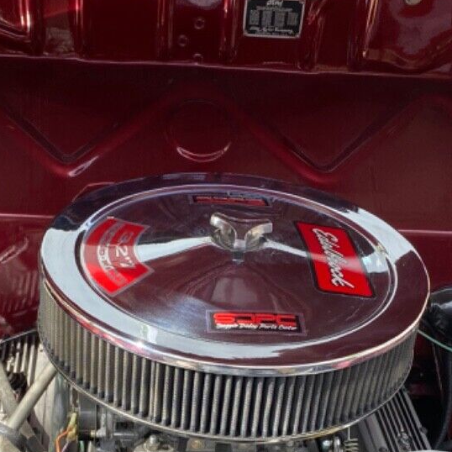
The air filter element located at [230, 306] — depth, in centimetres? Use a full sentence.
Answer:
The range from the camera to the air filter element located at [230, 306] is 131 centimetres.
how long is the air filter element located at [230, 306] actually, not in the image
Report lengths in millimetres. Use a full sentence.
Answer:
Physically, the air filter element located at [230, 306] is about 334 millimetres in length.
